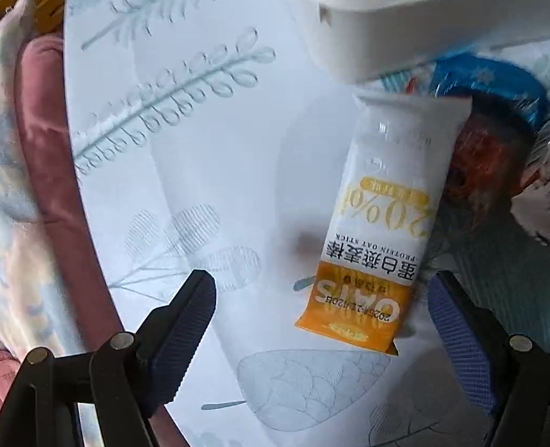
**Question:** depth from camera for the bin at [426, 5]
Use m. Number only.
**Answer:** 0.083

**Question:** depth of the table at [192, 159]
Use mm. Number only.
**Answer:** 180

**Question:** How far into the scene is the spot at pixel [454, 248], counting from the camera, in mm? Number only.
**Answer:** 157

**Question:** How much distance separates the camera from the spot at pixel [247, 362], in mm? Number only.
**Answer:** 178

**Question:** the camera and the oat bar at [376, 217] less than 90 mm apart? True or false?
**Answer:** False

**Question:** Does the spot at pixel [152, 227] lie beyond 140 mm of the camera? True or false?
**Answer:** True

